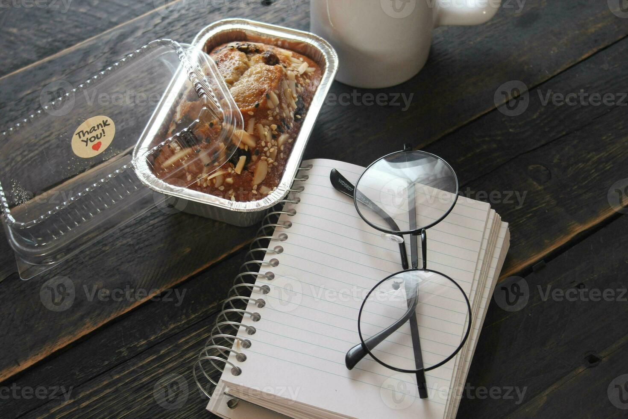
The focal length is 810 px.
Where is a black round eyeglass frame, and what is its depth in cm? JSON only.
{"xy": [395, 230], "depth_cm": 44.7}
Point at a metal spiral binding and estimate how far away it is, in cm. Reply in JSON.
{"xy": [239, 300], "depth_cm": 45.6}
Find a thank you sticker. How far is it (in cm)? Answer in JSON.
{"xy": [93, 136], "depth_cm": 45.6}
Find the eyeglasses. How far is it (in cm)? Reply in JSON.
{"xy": [412, 293], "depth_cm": 42.7}
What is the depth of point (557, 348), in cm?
44.1
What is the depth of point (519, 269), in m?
0.46
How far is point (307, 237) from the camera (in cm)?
45.2
